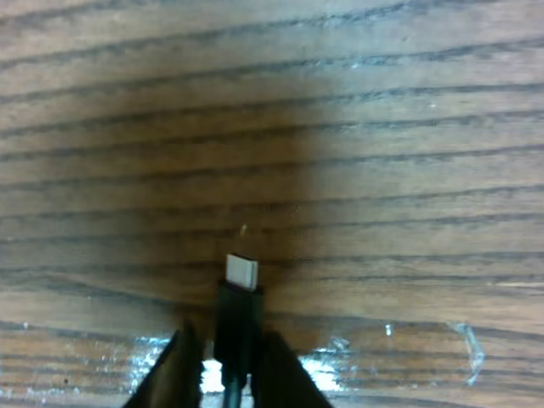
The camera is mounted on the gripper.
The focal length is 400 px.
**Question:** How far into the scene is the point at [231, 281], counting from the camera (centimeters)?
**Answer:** 9.5 centimeters

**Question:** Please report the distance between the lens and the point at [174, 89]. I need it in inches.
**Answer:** 3.4 inches

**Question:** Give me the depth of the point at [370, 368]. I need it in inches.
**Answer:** 4.1 inches

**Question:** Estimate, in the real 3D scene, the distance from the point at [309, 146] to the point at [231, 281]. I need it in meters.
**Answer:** 0.037 meters

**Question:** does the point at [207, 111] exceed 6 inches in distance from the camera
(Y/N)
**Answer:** N

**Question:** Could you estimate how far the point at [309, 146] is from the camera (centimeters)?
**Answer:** 9.2 centimeters

